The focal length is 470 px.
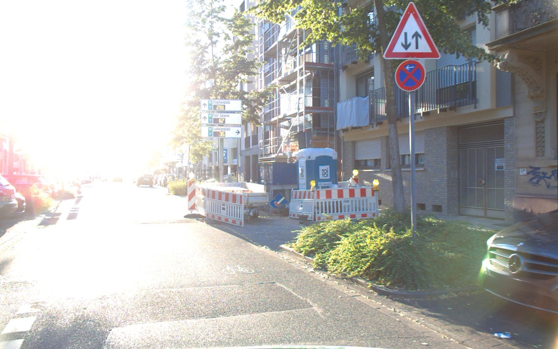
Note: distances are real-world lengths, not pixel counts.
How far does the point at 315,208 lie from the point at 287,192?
11.8 feet

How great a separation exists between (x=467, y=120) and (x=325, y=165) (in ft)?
15.5

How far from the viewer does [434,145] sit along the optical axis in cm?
1623

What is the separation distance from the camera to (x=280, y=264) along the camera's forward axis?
817 centimetres

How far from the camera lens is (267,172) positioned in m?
19.0

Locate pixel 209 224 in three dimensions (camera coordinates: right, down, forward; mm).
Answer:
(-2308, 1549, 14535)

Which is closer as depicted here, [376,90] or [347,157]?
[376,90]

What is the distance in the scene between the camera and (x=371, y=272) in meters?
6.75

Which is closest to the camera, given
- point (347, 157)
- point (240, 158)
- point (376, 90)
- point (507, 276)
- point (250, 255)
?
point (507, 276)

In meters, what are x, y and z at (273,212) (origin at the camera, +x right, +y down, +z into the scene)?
(-0.40, 1.47, 17.90)

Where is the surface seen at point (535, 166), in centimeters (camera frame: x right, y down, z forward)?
(662, -14, 1234)

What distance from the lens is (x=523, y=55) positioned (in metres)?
11.7

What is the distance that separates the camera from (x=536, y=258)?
4.79m

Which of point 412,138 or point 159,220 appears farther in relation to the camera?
point 412,138

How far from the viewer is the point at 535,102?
12.3 m

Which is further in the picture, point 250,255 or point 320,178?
point 320,178

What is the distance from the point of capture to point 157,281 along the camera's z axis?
22.1 ft

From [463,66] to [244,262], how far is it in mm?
10447

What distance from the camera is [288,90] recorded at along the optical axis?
26.9 metres

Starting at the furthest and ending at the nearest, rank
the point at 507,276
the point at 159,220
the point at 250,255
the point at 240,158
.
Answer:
the point at 240,158, the point at 159,220, the point at 250,255, the point at 507,276

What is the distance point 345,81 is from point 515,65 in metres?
10.8

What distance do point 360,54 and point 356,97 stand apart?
34.7ft

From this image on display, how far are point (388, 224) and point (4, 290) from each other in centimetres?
595
